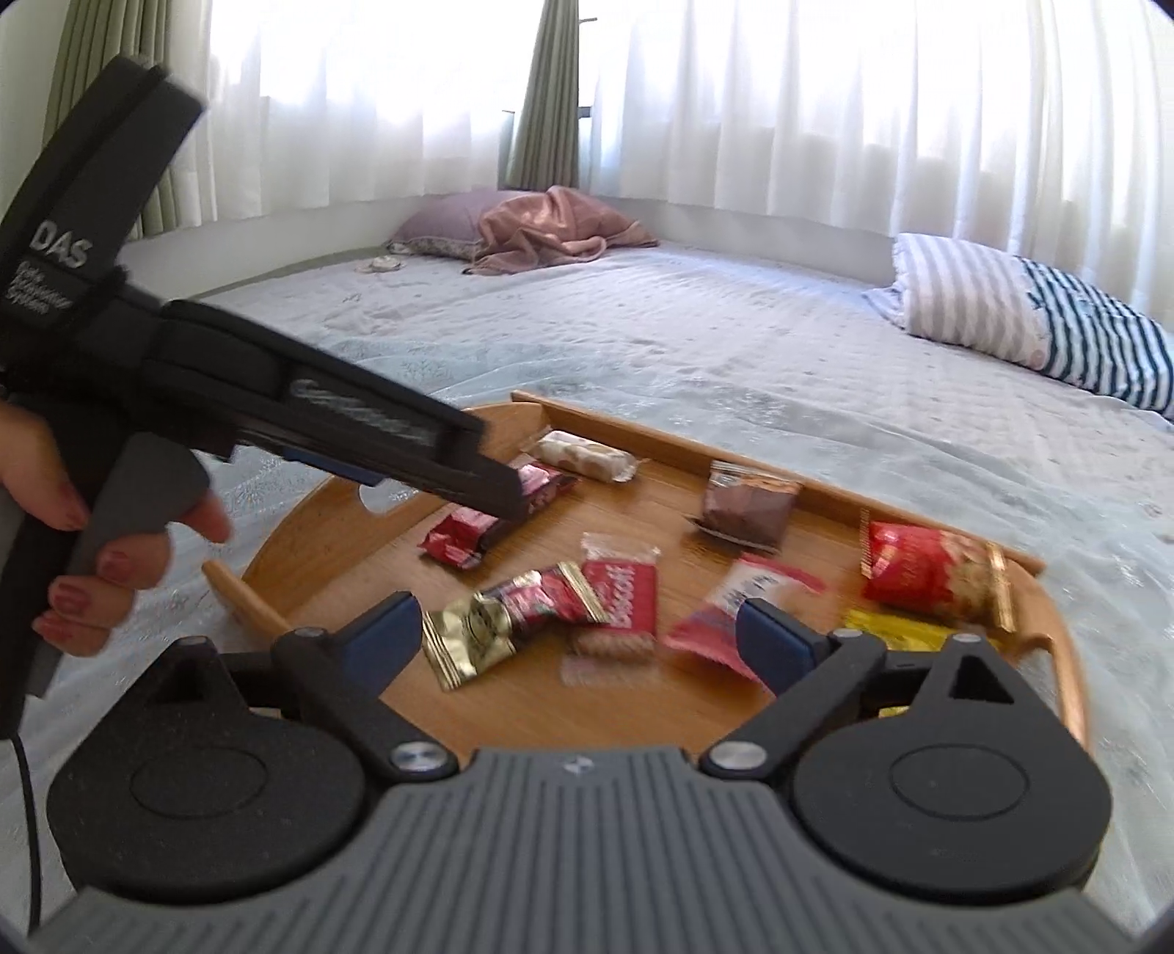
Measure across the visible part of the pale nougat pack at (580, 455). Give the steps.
Physical span ≈ 6.5 cm
Opposite edges: (536, 441), (635, 474)
Span in pixels = √((635 - 536)² + (474 - 441)²) = 104 px
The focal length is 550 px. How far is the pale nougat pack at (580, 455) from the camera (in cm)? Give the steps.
Distance = focal length · physical span / span in pixels = 550 · 6.5 / 104 = 34.4 cm
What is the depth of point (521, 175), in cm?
145.2
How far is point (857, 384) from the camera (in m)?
0.56
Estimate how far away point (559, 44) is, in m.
1.28
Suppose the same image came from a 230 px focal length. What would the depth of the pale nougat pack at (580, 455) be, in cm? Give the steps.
Distance = focal length · physical span / span in pixels = 230 · 6.5 / 104 = 14.4 cm
